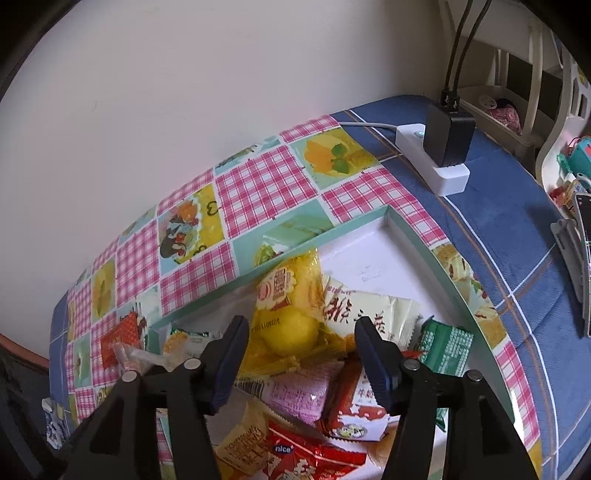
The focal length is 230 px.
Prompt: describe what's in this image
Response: A black two-jawed gripper is over a tray of assorted snack packets on a table with a patterned cloth, with a power strip and plug near the back.

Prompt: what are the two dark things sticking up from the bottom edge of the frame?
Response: They look like the black jaws of the robot's gripper.

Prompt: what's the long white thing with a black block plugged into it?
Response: It looks like a power strip with a black adapter plugged in.

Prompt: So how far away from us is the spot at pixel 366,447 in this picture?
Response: 12.6 centimetres

